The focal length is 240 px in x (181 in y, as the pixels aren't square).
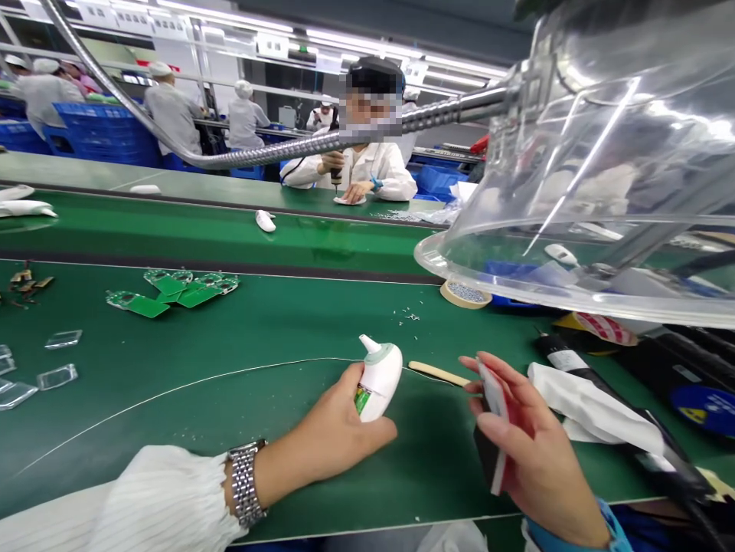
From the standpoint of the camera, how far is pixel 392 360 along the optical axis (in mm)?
231

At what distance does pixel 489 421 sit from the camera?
0.169 meters

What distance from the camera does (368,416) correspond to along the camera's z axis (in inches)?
8.01

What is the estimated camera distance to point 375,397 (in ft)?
0.696

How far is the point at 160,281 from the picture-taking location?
0.322 m

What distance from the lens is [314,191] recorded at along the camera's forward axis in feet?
3.135

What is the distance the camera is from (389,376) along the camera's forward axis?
223 mm

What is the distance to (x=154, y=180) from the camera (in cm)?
72.4
